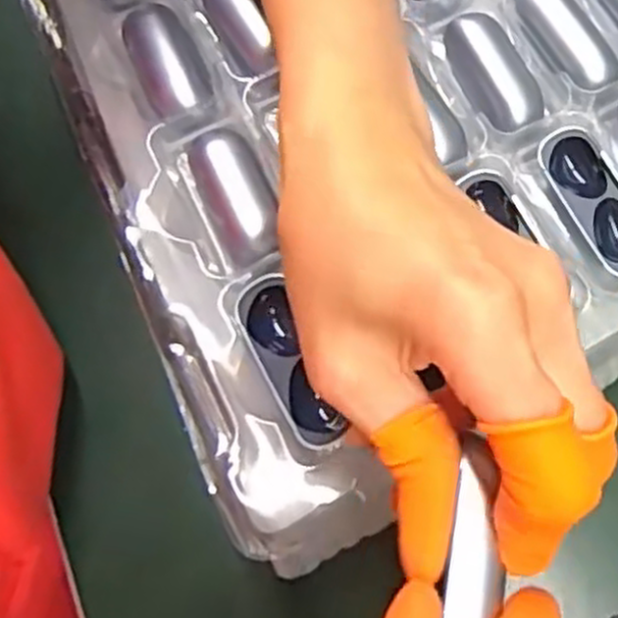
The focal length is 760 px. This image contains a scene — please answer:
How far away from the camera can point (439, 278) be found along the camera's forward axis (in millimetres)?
169

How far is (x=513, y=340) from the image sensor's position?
162mm

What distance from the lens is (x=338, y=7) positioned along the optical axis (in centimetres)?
22.4

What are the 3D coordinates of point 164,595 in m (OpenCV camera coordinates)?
(-0.050, 0.105, 0.337)

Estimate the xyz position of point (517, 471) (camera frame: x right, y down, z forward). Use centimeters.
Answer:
(4.4, 3.3, 16.2)

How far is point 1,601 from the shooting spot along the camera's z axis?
299 mm

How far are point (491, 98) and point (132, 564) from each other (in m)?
0.230

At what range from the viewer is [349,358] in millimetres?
190

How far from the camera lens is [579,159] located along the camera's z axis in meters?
0.273

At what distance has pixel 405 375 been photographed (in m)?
0.198

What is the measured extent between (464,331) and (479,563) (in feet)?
0.201

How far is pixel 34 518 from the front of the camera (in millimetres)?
309

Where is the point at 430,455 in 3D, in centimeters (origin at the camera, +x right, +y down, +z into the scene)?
(3.1, 3.4, 19.4)

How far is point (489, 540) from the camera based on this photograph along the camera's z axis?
192 millimetres
